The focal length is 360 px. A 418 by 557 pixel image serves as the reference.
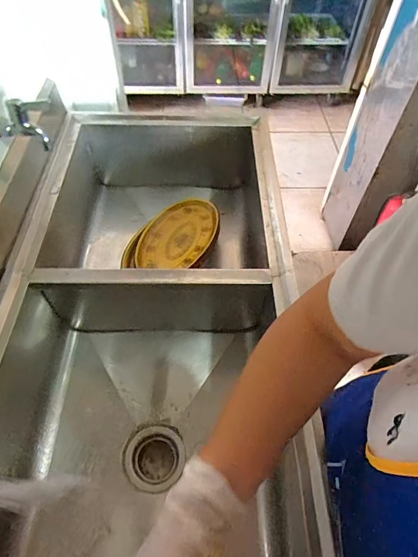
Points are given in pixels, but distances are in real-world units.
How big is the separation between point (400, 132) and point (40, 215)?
4.568 feet

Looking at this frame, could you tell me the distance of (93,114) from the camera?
900mm

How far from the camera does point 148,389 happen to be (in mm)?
727

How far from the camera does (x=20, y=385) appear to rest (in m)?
0.64

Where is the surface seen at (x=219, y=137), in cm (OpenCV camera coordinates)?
(2.5, -36.2, 92.8)

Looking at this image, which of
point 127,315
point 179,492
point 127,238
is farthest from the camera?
point 127,238

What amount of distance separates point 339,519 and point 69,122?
0.90 metres

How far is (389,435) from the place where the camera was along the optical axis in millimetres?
244

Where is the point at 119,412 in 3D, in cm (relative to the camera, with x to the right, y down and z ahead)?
(-17.5, 26.1, 69.6)

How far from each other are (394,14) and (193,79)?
1.24m

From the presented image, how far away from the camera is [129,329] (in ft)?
2.58

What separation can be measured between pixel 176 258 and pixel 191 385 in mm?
294

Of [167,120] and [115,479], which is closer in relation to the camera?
[115,479]

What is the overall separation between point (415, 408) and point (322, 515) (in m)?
0.28

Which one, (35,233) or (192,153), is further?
(192,153)

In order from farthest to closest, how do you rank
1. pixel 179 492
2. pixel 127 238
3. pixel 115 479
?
pixel 127 238
pixel 115 479
pixel 179 492

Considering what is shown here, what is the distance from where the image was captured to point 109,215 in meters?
0.98

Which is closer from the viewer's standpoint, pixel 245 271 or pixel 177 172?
pixel 245 271

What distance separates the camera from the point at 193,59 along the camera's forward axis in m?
2.29

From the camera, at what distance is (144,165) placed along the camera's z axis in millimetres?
1000

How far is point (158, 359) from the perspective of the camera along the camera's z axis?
2.503 feet

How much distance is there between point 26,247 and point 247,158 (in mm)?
606

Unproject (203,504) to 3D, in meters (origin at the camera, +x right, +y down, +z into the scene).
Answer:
(-0.005, 0.195, 0.308)
